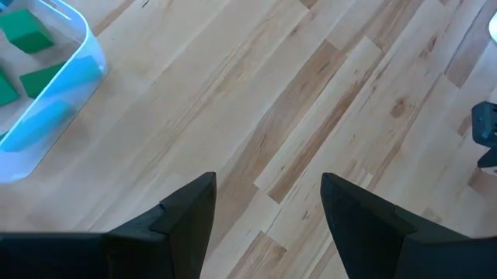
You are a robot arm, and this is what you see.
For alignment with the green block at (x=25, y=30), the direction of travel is left.
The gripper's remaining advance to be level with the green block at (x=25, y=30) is 19.4 centimeters.
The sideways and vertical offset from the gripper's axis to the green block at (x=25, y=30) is 25.1 centimeters to the left and 7.7 centimeters up.
